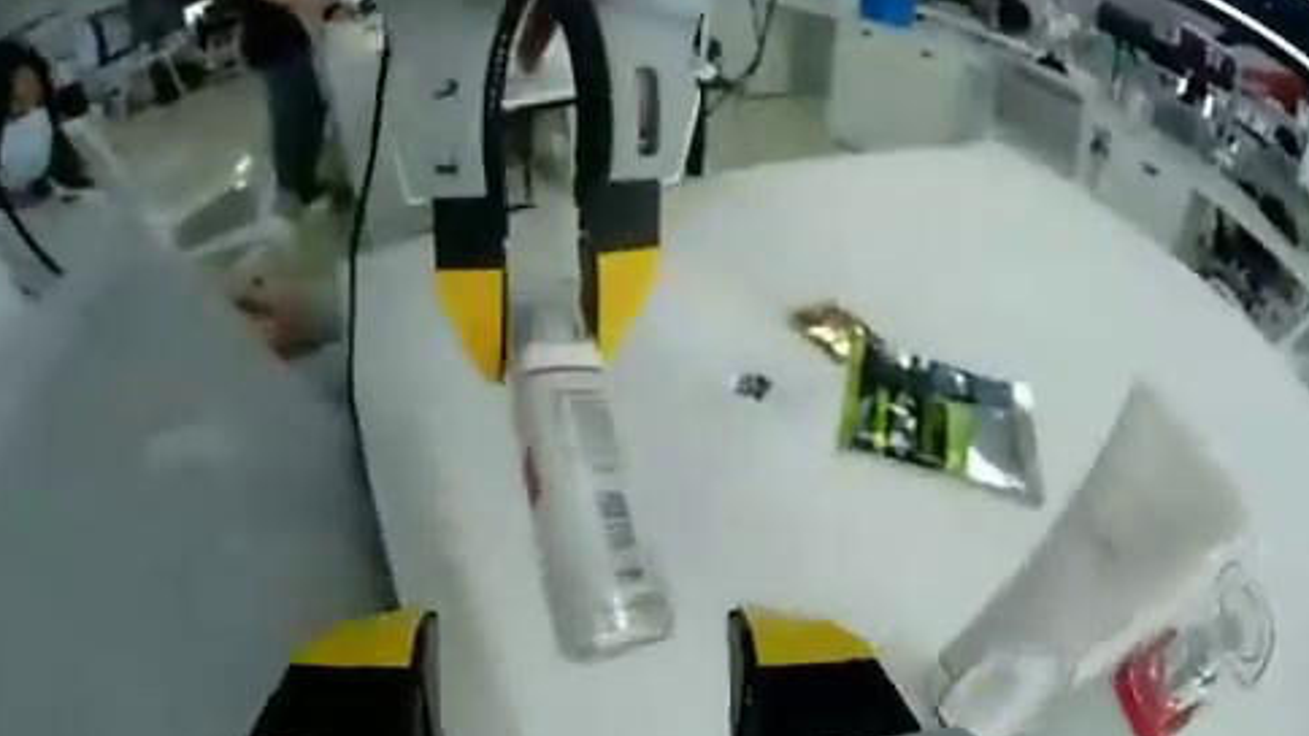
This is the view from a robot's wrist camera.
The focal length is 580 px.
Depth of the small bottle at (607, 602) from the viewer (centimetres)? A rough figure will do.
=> Maybe 13 cm.
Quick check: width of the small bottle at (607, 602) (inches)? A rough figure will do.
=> About 1 in.
